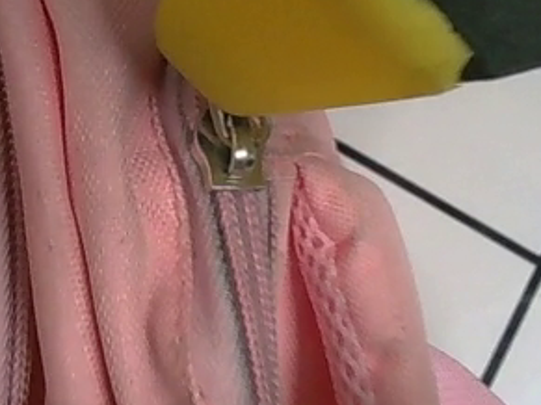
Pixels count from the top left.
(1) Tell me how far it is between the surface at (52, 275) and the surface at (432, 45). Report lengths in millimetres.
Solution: It's about 59 mm.
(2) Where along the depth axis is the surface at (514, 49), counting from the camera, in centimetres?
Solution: Depth: 6.3 cm.
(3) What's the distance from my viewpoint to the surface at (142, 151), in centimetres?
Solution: Maybe 10.3 cm.
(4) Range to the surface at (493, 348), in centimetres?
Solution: Somewhere near 24.2 cm.
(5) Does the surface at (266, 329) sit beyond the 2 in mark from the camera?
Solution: Yep
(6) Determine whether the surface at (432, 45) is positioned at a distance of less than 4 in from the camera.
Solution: Yep
